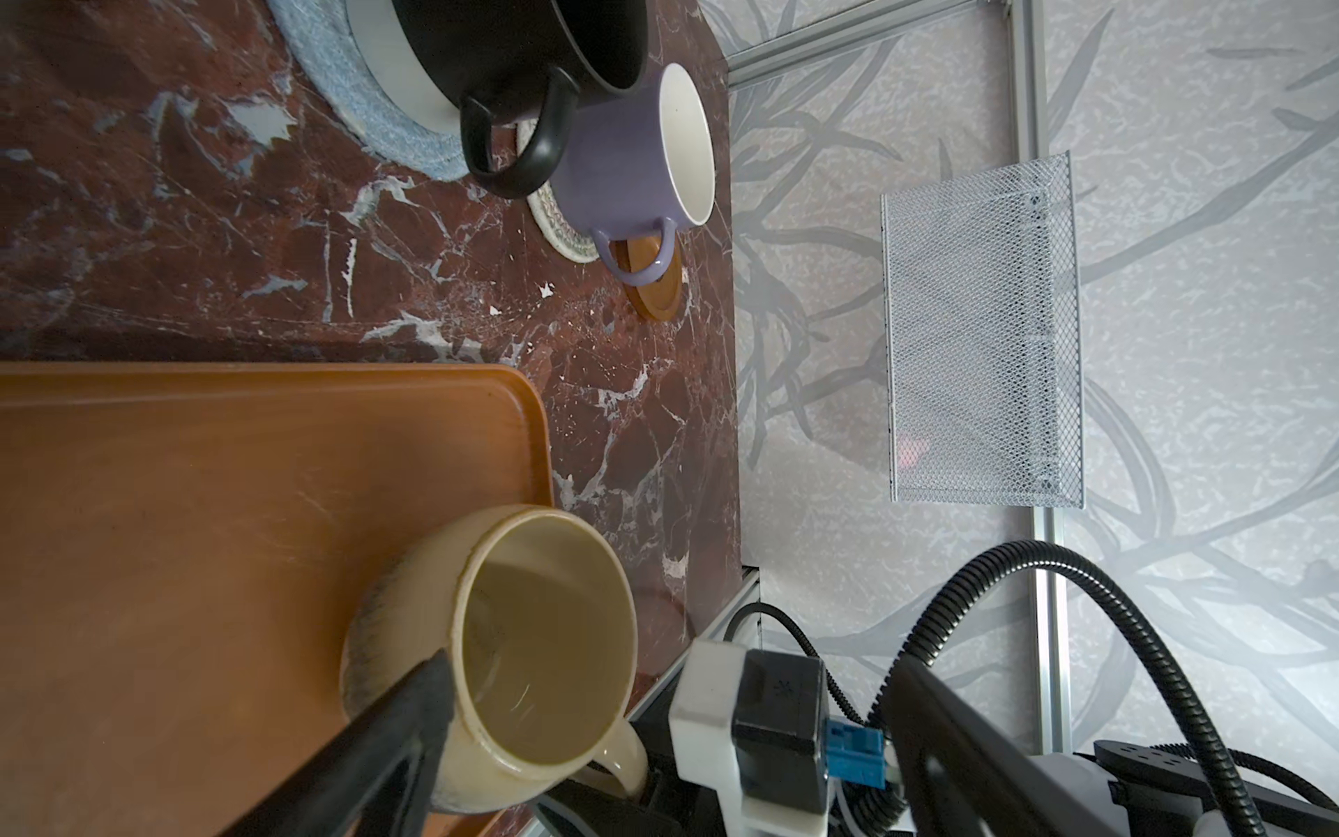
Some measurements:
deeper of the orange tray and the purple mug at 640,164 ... purple mug
